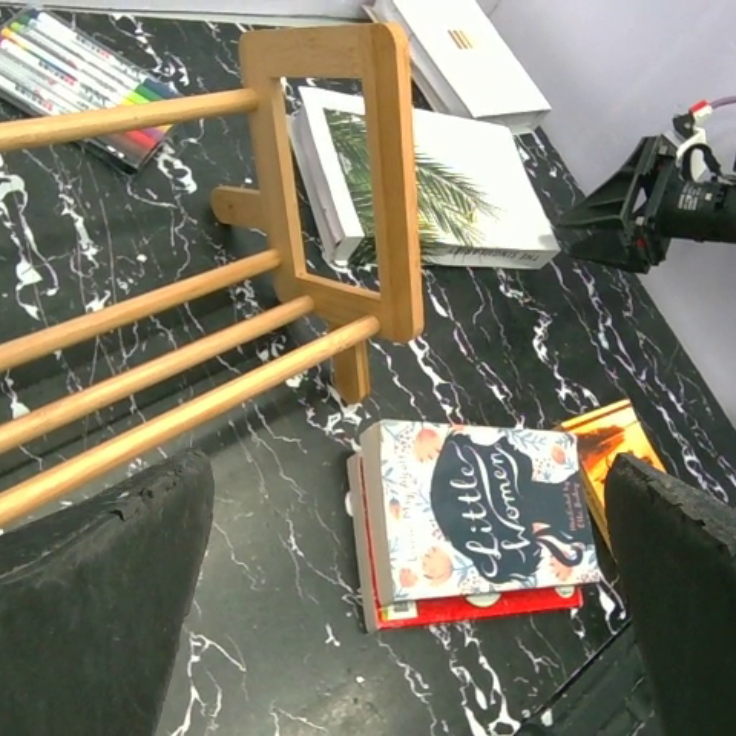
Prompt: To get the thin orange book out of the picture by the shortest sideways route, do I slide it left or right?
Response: Right

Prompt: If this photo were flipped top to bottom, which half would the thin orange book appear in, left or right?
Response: Right

